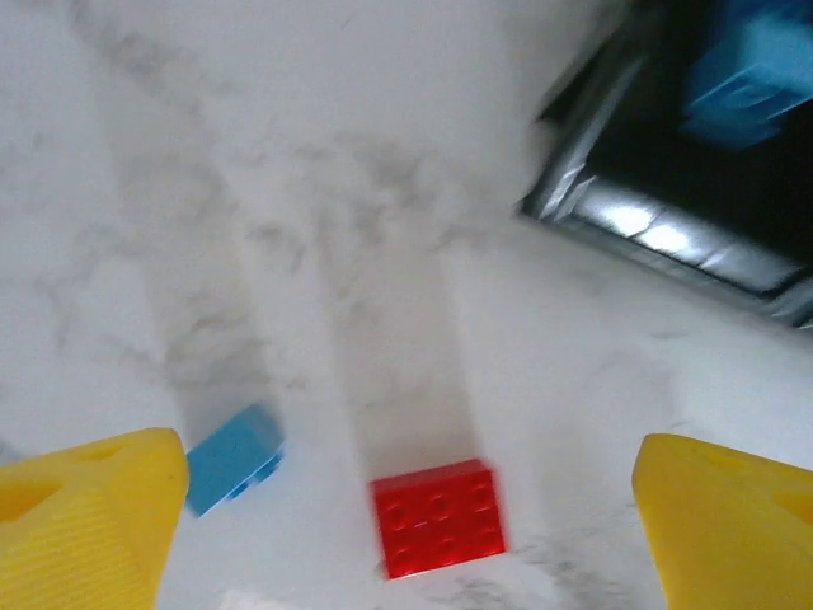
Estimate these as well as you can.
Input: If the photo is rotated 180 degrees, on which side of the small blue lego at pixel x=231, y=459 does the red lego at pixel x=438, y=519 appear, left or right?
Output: left
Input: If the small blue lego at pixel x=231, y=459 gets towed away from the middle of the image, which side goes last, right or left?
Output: right
